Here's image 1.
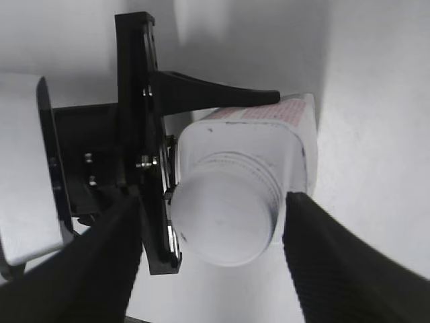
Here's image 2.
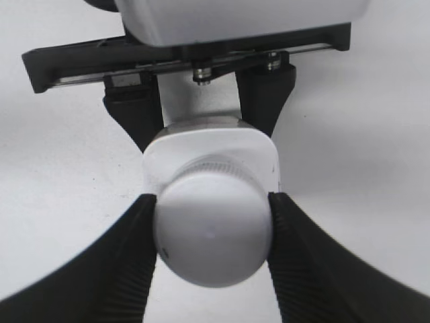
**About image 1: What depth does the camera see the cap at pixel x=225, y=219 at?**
4.7 inches.

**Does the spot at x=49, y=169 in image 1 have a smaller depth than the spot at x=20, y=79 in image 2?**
Yep.

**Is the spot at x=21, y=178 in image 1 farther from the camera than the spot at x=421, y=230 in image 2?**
Nope.

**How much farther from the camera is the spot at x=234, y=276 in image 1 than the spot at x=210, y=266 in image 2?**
7.4 inches.

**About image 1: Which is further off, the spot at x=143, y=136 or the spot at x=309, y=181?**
The spot at x=143, y=136.

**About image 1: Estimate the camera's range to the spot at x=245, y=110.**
6.8 inches.

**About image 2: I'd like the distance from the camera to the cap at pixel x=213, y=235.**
4.1 inches.

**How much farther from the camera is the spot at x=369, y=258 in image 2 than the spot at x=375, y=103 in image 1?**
1.3 inches.

